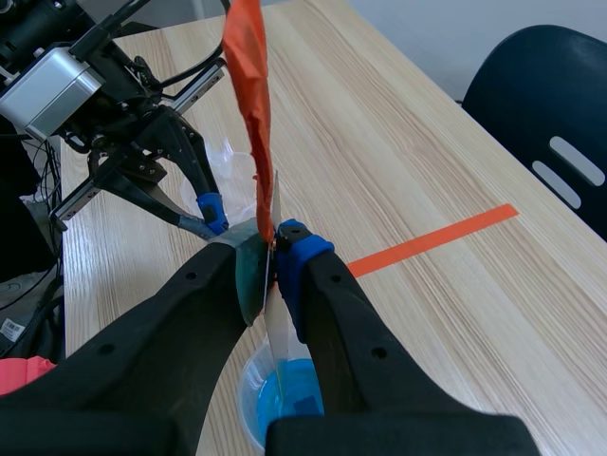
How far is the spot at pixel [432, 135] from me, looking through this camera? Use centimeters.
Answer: Maybe 55.0 cm.
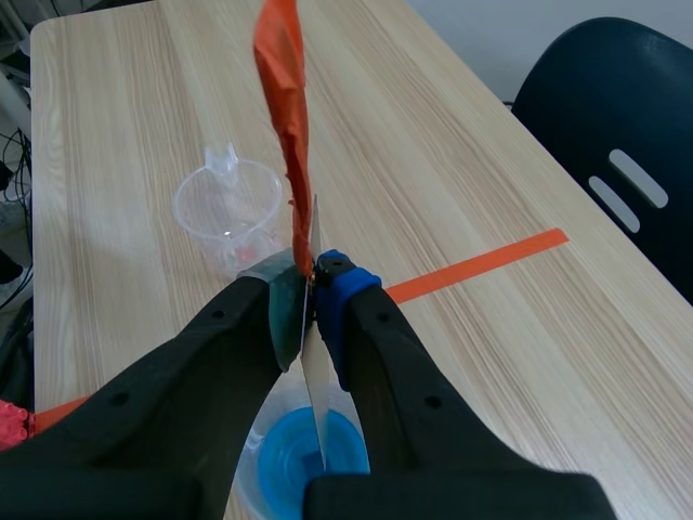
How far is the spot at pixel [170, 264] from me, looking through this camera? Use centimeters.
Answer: Maybe 44.0 cm.
